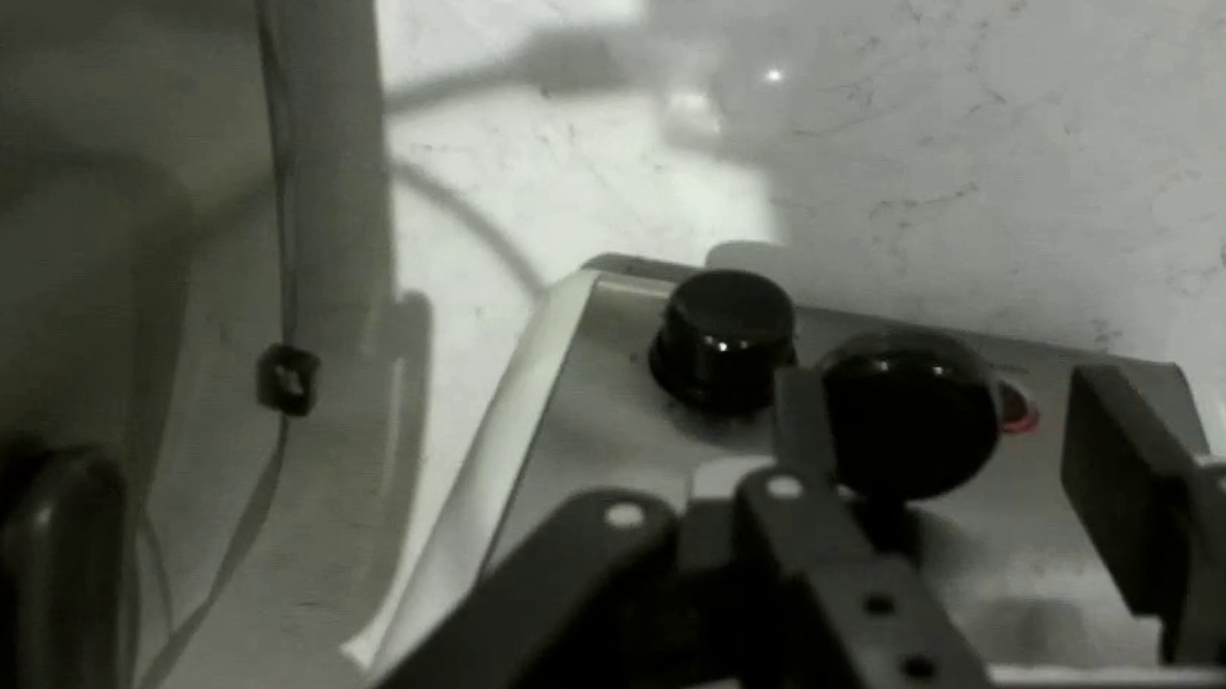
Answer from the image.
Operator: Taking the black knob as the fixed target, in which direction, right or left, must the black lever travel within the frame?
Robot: left
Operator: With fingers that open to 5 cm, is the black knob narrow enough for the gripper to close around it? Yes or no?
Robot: Yes
